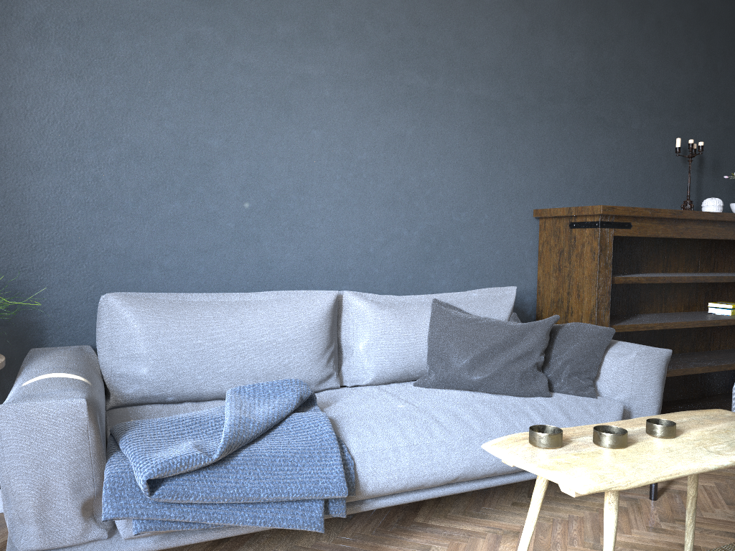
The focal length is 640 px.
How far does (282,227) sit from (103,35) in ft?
3.18

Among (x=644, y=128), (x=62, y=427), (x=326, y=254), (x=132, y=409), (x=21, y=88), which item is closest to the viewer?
(x=62, y=427)

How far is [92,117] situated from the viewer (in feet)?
7.62

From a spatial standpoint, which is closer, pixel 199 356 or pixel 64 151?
pixel 199 356

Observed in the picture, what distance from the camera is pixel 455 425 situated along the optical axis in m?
2.08

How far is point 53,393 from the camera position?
1588 millimetres

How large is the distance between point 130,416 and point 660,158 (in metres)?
3.14

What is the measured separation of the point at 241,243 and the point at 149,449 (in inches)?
44.9

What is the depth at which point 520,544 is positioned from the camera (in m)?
1.44

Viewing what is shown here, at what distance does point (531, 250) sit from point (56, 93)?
2.25 m

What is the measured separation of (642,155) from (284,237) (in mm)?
2167

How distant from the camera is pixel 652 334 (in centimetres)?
364

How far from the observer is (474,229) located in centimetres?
310

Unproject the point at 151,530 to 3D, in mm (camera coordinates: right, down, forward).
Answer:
(-516, 586, 1522)

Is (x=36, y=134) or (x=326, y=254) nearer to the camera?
(x=36, y=134)

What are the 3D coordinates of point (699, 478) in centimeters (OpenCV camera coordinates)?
(142, 83, 272)

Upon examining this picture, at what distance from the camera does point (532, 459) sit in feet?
4.25

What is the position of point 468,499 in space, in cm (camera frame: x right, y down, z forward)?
(39, 82, 245)

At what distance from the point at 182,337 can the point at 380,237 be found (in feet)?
3.55

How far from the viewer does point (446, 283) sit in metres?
3.05

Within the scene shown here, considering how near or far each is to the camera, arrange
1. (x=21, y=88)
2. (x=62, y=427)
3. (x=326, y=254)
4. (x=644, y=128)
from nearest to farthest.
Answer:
(x=62, y=427) < (x=21, y=88) < (x=326, y=254) < (x=644, y=128)

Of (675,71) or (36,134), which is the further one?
(675,71)

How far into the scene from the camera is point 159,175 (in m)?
2.44
